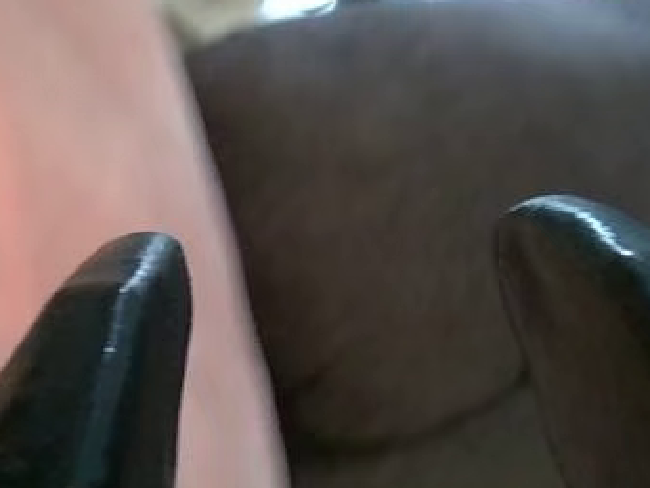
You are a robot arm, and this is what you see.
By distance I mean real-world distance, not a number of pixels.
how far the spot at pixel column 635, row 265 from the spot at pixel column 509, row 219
2.8 centimetres
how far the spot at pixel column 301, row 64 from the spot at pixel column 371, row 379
18.9 centimetres
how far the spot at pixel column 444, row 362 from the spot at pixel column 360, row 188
10.4 centimetres
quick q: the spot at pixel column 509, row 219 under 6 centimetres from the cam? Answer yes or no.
no
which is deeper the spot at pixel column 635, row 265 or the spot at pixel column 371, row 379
the spot at pixel column 371, row 379
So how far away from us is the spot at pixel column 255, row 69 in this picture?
45.7 centimetres
